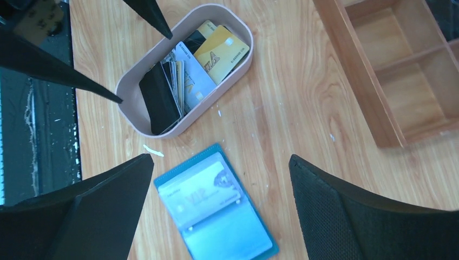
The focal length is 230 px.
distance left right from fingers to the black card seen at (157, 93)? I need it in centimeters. left 8.5 cm
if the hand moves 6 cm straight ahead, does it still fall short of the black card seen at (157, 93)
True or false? true
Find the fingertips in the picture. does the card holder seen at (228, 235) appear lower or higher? lower
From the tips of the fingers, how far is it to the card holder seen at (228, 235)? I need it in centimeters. 18.3 cm
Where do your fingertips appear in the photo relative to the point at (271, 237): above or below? above
